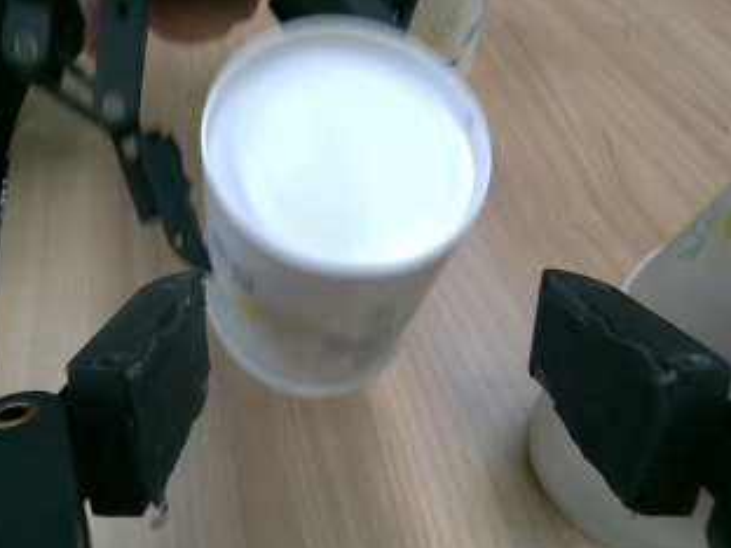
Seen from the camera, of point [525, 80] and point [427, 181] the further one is point [525, 80].
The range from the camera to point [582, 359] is 3.3 inches.
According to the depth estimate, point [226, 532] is 7.7 inches from the camera.
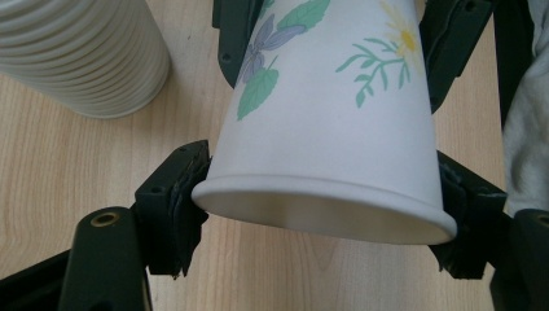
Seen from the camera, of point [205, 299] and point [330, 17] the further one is point [205, 299].
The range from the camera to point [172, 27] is 7.2 inches.
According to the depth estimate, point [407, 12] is 2.6 inches from the camera.
